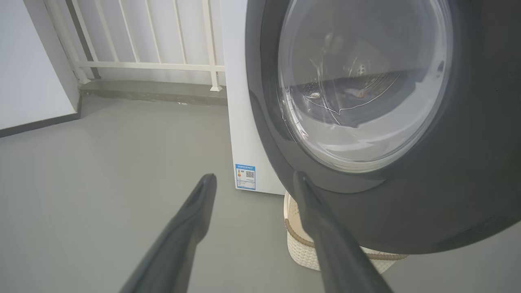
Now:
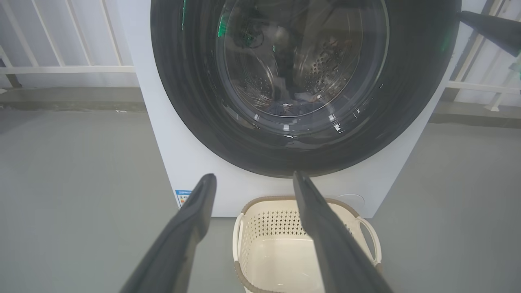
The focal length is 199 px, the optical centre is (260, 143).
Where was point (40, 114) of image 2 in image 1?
[115, 102]
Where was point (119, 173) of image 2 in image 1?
[182, 152]
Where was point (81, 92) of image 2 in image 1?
[149, 86]
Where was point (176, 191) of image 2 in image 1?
[235, 165]
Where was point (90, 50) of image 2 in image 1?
[161, 50]
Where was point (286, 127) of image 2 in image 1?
[336, 116]
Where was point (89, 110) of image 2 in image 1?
[154, 100]
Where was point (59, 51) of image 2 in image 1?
[136, 50]
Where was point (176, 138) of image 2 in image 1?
[244, 120]
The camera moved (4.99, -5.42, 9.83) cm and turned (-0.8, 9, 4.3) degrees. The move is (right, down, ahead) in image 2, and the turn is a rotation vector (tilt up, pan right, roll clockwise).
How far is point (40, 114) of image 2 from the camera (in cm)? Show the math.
Same point in image 1: (115, 102)
Lens distortion: too large to triangulate
Depth ≈ 113.8 cm
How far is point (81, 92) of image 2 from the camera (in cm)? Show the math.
Same point in image 1: (149, 86)
Lens distortion: too large to triangulate
Depth ≈ 115.4 cm
